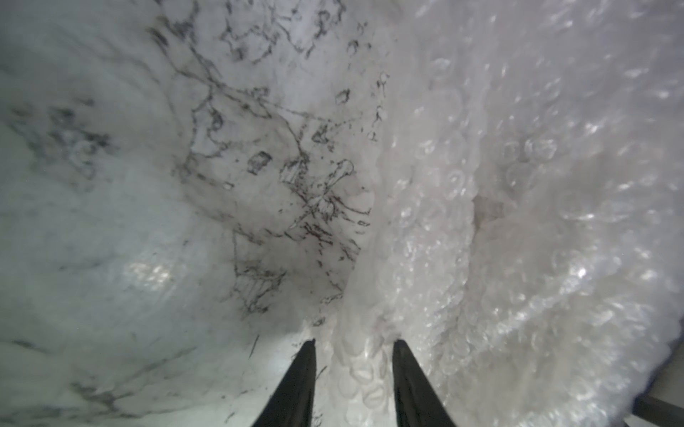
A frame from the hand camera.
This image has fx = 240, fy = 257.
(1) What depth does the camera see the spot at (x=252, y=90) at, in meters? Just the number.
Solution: 0.081
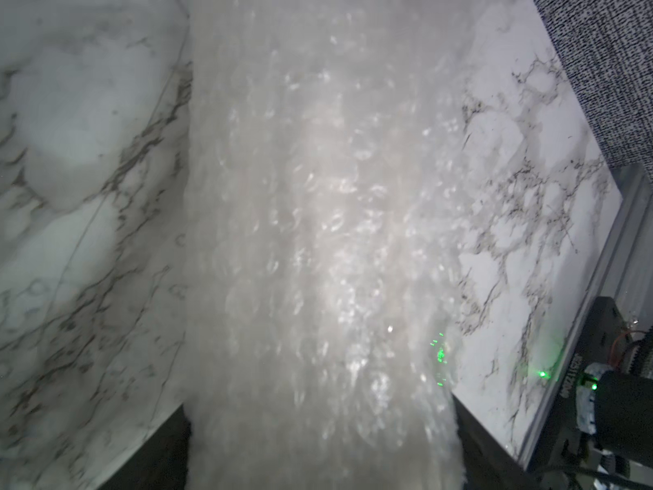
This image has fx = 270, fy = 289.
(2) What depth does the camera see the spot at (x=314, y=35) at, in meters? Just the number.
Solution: 0.063
